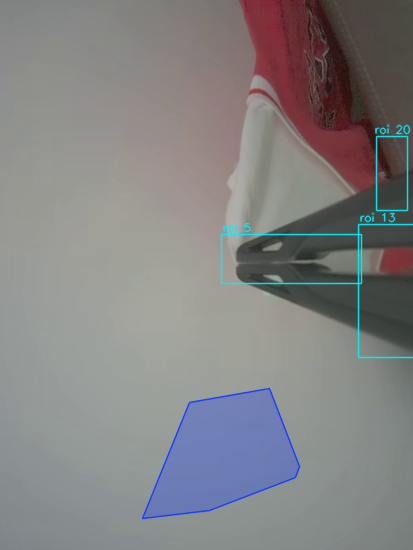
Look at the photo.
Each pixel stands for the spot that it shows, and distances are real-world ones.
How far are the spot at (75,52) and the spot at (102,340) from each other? 8.4 inches
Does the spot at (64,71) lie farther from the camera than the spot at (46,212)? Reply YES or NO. NO
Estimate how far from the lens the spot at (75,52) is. 7.4 inches
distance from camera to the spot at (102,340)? 8.8 inches
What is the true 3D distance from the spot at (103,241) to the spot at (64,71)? 4.9 inches
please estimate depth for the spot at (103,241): 8.1 inches
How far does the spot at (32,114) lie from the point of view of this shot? 9.1 inches
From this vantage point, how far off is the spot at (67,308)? 8.7 inches
